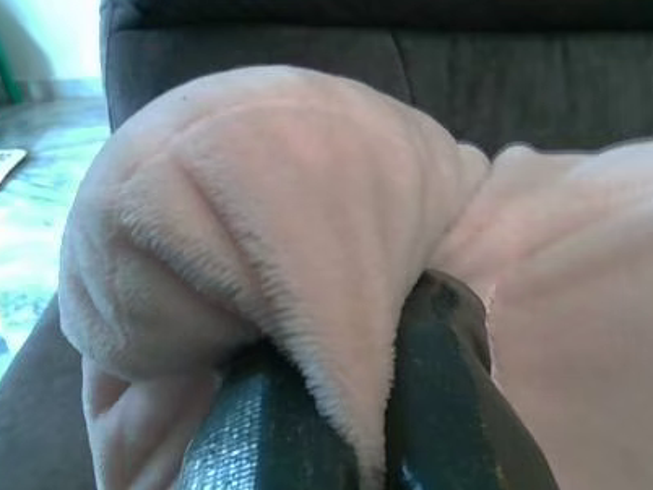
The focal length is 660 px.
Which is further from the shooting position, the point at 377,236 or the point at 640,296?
the point at 640,296

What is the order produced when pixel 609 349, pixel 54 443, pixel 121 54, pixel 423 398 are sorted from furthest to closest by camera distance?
1. pixel 121 54
2. pixel 54 443
3. pixel 609 349
4. pixel 423 398

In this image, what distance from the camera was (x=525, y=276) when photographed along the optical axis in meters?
0.11

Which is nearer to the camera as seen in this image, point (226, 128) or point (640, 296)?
point (226, 128)

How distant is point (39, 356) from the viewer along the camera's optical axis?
0.45 meters

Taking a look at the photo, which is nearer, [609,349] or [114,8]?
[609,349]

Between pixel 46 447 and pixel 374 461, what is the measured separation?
36.4 centimetres

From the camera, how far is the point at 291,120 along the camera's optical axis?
2.77 inches

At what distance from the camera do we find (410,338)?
0.230ft

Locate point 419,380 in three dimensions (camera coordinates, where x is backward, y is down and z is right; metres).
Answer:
(-0.064, 0.013, 0.009)

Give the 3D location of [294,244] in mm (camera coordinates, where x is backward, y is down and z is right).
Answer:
(-63, 0, -3)

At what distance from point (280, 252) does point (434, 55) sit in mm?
562

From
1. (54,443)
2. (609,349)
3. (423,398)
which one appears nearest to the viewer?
(423,398)

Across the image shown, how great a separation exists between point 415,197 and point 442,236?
0.03 m

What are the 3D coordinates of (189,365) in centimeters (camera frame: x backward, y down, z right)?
(-8.1, 1.5, -1.7)

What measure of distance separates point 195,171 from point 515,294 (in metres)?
0.07

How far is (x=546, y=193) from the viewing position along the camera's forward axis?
0.12 meters

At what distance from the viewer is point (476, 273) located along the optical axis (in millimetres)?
111

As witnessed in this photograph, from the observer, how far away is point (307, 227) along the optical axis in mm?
65

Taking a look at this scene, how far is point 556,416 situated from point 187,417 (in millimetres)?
55

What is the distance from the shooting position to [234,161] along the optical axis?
6.6cm

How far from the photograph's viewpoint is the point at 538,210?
0.12 m
